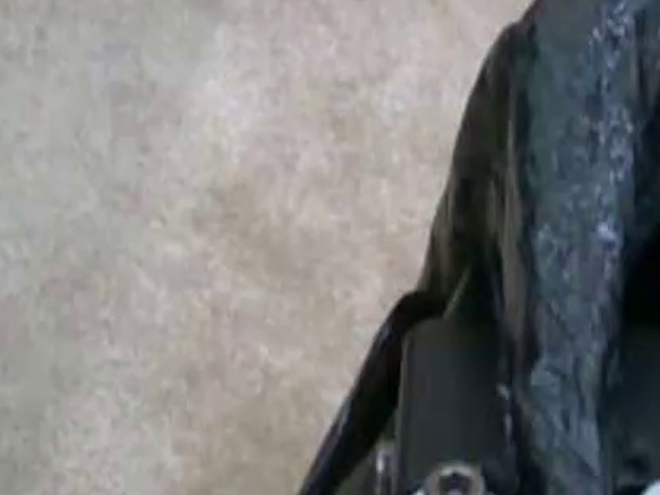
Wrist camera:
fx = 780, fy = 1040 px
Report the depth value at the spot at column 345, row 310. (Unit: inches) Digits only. 21.6
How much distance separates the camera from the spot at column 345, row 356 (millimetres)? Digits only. 527
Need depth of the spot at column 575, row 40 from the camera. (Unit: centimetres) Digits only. 10.5
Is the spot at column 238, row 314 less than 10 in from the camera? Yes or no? no
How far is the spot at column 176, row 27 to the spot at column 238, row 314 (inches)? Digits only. 9.3
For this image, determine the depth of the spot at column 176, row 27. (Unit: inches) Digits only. 26.7
